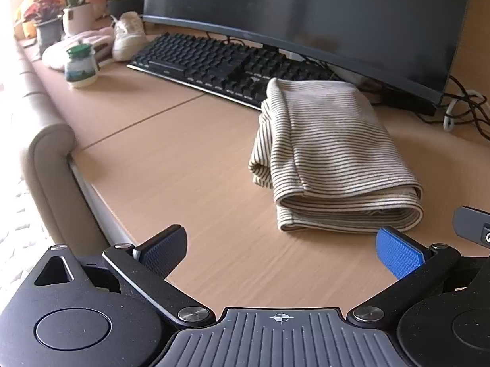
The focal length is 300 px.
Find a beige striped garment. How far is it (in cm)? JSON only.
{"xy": [333, 167], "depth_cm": 29.7}
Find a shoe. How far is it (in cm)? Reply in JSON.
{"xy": [130, 38], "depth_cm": 60.4}
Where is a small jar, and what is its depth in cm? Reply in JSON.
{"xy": [81, 70], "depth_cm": 49.2}
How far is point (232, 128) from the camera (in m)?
0.43
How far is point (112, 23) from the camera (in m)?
0.77
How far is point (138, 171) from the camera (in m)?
0.34
